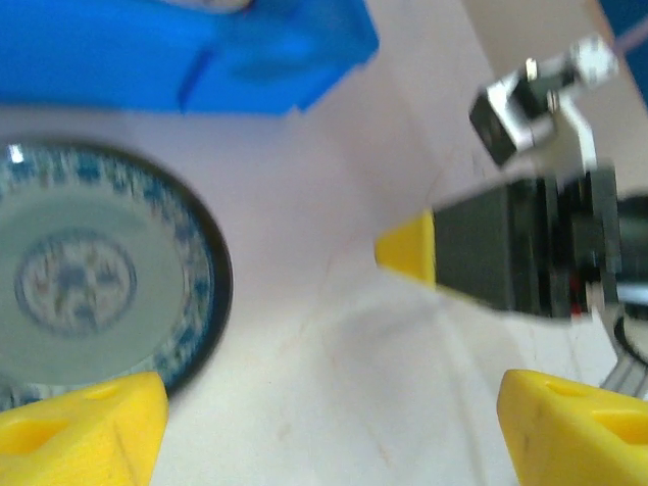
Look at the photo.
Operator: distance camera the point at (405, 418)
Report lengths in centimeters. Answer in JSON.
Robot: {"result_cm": 30.4}
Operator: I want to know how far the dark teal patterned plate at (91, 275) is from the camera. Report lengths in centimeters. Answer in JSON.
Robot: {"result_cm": 21.0}
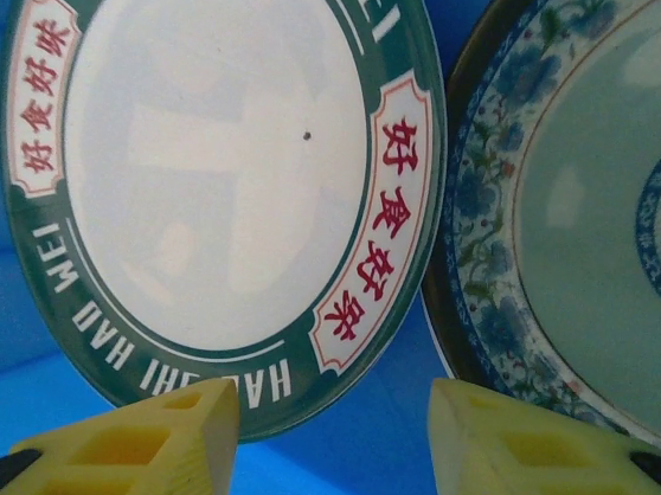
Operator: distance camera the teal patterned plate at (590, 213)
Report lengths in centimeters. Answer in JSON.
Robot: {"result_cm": 10.4}
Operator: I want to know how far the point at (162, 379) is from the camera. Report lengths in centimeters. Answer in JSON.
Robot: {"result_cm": 16.3}
